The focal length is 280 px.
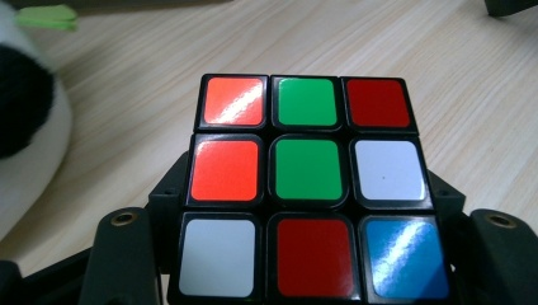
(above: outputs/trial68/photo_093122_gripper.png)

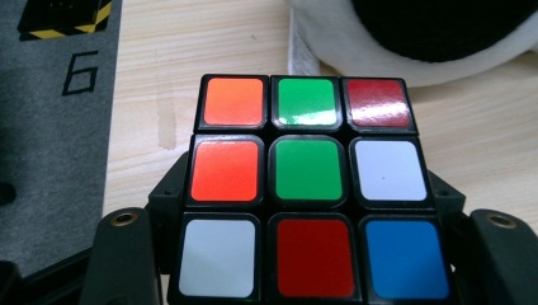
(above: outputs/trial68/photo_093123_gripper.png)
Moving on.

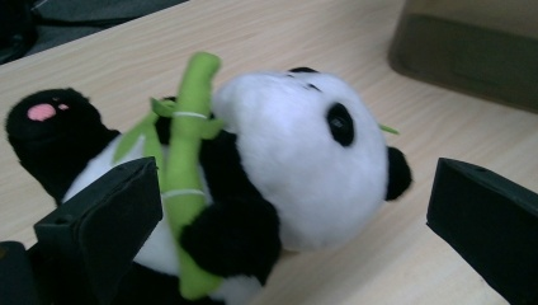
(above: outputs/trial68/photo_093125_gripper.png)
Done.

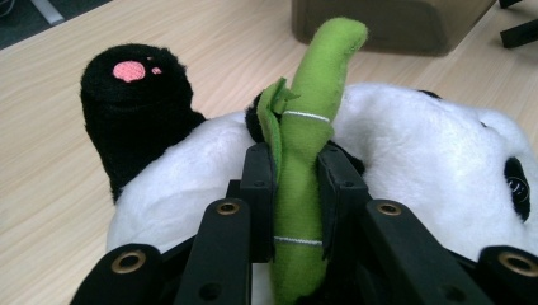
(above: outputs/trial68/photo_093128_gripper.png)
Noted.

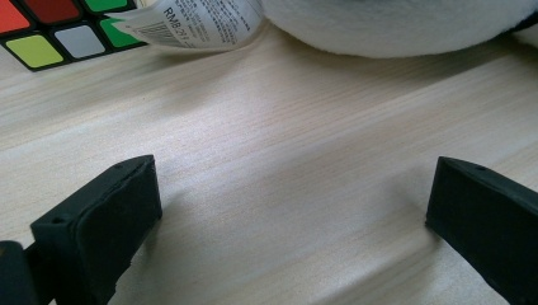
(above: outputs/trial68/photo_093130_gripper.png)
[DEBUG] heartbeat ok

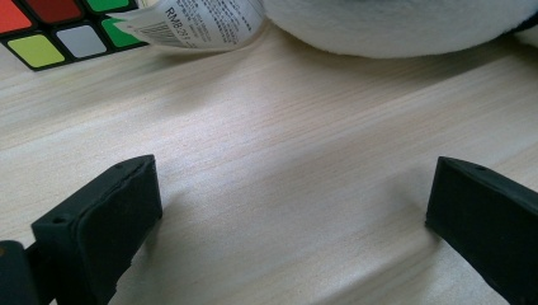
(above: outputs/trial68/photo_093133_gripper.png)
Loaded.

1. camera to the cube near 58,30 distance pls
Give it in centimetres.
11.2 cm
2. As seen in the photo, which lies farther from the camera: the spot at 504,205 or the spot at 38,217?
the spot at 38,217
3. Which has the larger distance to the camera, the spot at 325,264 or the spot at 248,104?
the spot at 248,104
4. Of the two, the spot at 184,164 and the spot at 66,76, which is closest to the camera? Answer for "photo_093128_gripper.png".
the spot at 184,164
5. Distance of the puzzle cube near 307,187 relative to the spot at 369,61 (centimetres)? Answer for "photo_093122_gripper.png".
12.7 cm
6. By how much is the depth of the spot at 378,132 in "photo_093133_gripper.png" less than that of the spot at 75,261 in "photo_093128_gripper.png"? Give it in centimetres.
9.2 cm
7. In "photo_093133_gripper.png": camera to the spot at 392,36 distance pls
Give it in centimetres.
9.7 cm
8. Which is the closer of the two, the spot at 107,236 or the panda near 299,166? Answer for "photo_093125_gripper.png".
the spot at 107,236
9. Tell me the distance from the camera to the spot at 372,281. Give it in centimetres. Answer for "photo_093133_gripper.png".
8.7 cm
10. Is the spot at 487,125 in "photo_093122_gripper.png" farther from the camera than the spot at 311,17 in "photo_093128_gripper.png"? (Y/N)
N
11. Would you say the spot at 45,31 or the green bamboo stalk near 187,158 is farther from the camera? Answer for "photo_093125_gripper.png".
the spot at 45,31
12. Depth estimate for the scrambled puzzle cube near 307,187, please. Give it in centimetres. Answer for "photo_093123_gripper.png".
6.5 cm
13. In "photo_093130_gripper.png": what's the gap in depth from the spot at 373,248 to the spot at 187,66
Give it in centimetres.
3.6 cm
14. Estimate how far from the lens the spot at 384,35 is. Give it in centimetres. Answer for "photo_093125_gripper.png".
34.6 cm
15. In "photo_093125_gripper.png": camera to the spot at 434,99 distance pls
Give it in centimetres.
29.3 cm
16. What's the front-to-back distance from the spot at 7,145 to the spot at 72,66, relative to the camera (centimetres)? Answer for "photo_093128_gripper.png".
5.7 cm
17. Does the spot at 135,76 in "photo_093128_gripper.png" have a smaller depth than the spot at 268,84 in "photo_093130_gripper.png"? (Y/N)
Y
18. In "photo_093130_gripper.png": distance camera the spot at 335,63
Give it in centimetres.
12.9 cm
